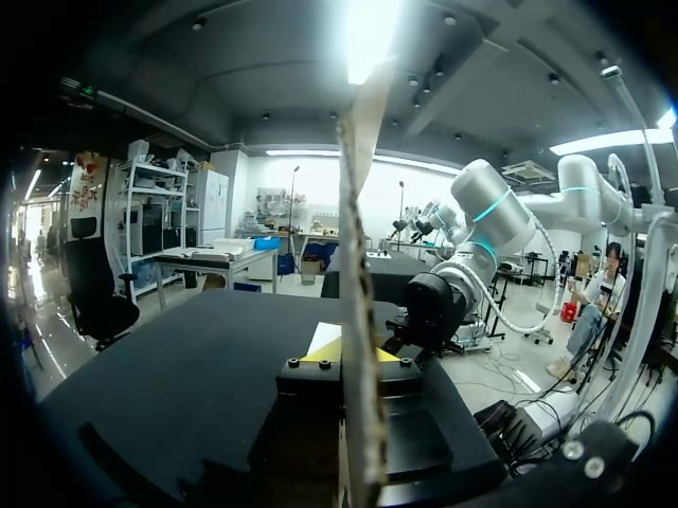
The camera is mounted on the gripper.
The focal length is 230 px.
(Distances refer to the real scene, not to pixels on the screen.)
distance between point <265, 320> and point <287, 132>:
4.6 meters
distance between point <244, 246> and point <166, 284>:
2.3 meters
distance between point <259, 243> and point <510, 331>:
2.8 meters
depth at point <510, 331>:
2.0 meters
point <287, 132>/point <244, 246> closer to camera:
point <244, 246>
